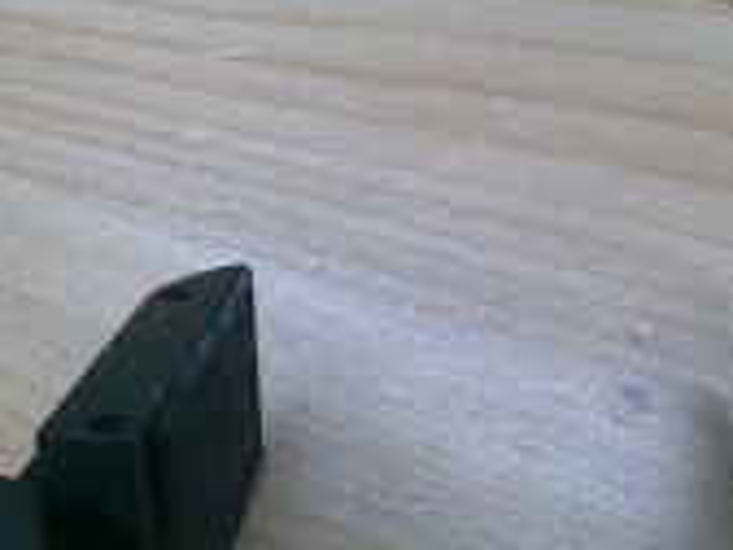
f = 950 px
Question: Which object has the greater depth, the point at x=604, y=290 or the point at x=455, y=45?
[A] the point at x=455, y=45
[B] the point at x=604, y=290
Answer: [A] the point at x=455, y=45

Question: What distance is the point at x=58, y=333 from the camera at?
[A] 11.7 centimeters
[B] 19.2 centimeters
Answer: [A] 11.7 centimeters

Question: i need the depth for the point at x=255, y=408
[A] 5.9 centimeters
[B] 10.2 centimeters
Answer: [B] 10.2 centimeters

Question: Report the point-to-point distance between the point at x=604, y=290 and the point at x=722, y=495.
[A] 2.8 centimeters
[B] 1.6 centimeters
[C] 0.9 centimeters
Answer: [A] 2.8 centimeters

